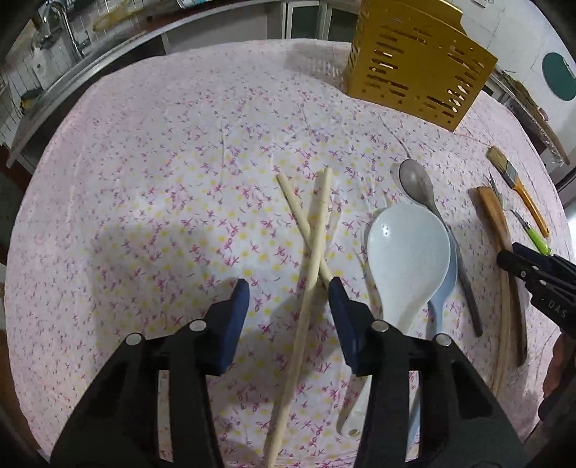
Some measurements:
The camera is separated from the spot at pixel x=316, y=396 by 104 millimetres.
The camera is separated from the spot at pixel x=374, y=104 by 209 millimetres.
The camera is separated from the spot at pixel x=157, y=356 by 61 millimetres.
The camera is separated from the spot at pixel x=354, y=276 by 135 millimetres.
